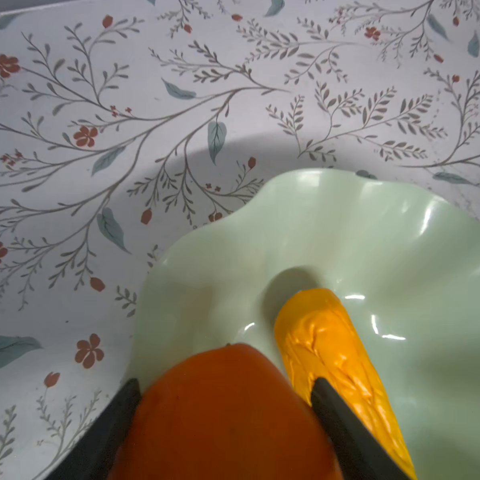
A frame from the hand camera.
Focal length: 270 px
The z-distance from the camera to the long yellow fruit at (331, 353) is 13.2 cm.
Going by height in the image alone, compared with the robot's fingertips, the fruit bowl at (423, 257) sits higher.
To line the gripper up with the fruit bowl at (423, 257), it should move 11.0 cm right and 1.3 cm up.
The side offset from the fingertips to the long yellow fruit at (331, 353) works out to 5.3 cm right.
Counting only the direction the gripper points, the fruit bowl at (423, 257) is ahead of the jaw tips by 6.5 cm.
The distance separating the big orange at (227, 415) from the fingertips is 2.0 cm.
